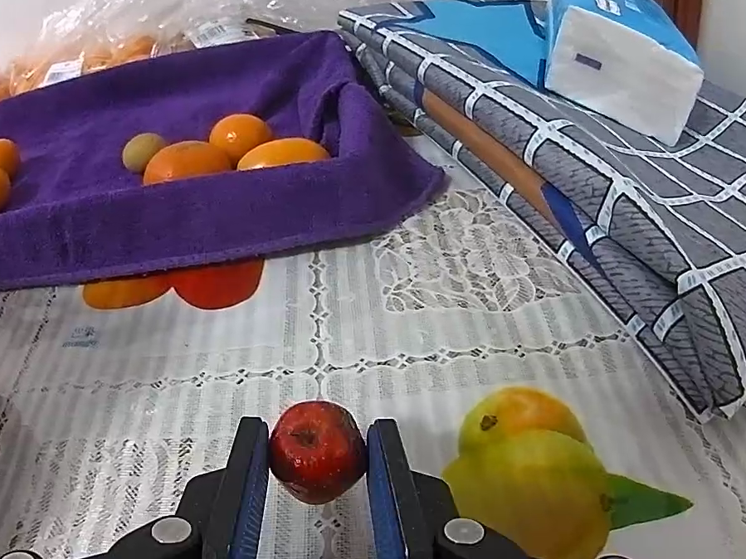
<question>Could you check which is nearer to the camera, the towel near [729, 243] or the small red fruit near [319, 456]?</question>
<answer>The small red fruit is nearer the lens.</answer>
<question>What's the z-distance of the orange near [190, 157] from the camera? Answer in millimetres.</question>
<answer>Close to 217 millimetres.</answer>
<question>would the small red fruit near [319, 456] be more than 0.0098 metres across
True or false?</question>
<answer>true</answer>
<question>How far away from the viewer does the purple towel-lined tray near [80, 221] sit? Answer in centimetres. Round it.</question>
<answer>Around 20 centimetres.</answer>
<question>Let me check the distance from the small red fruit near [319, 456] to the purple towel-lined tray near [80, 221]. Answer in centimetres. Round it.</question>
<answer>Just about 15 centimetres.</answer>
